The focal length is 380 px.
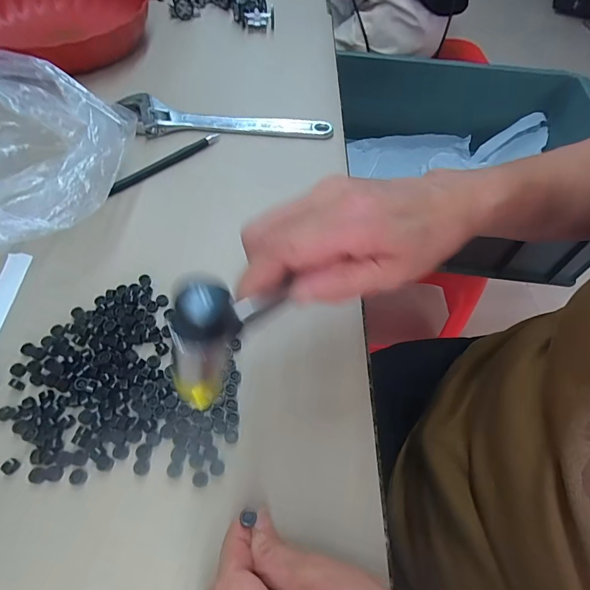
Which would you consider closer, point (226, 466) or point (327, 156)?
point (226, 466)

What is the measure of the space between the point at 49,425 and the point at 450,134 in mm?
806

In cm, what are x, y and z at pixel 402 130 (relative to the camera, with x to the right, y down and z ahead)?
(21.6, -33.1, 76.6)

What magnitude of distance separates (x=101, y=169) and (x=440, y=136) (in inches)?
26.73

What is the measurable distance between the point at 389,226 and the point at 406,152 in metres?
0.679

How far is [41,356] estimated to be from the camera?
0.275m

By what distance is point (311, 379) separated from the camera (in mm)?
275

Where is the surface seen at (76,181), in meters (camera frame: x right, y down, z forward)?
(-0.175, -0.091, 0.305)

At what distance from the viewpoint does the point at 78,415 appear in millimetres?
252

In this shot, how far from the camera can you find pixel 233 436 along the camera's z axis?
0.251 meters

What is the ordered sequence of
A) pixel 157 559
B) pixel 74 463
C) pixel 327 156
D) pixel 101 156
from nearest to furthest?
pixel 157 559, pixel 74 463, pixel 101 156, pixel 327 156

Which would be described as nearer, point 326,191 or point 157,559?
point 326,191

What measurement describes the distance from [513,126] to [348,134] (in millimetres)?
312

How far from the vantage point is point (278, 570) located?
7.38 inches

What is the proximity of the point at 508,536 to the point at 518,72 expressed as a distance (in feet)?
2.405

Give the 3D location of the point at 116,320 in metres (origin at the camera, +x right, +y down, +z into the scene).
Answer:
(-0.135, 0.019, 0.289)

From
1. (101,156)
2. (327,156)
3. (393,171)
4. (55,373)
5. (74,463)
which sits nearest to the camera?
(74,463)

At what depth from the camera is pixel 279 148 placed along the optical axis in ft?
1.406

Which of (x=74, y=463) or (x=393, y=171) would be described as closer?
(x=74, y=463)

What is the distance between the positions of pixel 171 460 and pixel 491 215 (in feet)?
0.789

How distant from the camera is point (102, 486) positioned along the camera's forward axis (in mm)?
233

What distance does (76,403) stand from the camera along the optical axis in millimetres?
255

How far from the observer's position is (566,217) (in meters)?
0.287
